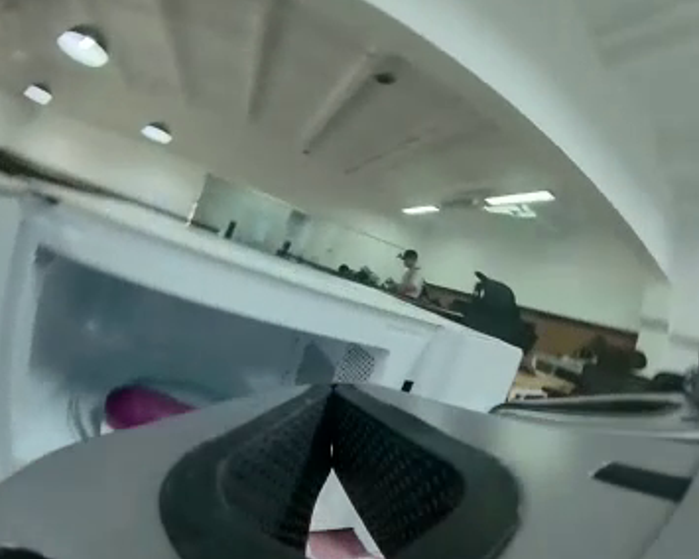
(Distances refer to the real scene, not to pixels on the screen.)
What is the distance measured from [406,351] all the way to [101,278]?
38.3cm

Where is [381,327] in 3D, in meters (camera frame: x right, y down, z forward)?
(0.026, 0.040, 0.244)

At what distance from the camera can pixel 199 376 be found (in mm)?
405

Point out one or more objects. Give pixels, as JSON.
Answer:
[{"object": "purple eggplant", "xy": [148, 406]}]

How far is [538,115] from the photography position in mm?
1417

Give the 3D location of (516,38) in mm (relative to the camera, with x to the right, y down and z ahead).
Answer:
(1043, -1403, 1316)

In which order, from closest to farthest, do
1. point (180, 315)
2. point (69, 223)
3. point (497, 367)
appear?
1. point (69, 223)
2. point (497, 367)
3. point (180, 315)

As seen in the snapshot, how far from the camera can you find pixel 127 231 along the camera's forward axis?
0.157m

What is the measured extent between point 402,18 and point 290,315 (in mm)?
1465

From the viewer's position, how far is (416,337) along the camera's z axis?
26.1 cm

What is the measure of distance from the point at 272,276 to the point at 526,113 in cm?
181.0

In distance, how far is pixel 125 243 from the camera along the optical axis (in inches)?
6.21

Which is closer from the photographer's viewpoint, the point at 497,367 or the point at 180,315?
the point at 497,367

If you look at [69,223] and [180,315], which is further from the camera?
[180,315]

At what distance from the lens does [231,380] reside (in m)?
0.422

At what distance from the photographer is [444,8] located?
3.631 ft

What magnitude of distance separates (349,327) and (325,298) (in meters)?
0.032

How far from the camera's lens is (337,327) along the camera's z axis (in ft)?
0.746
